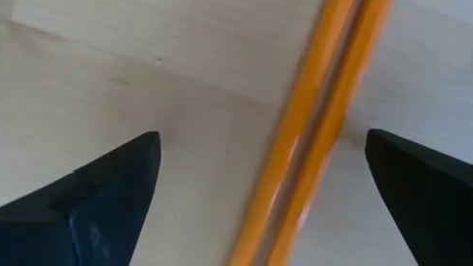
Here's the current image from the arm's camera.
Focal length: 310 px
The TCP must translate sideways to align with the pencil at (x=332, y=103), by 2.3 cm right.
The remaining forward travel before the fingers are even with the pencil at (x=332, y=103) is 0.8 cm.
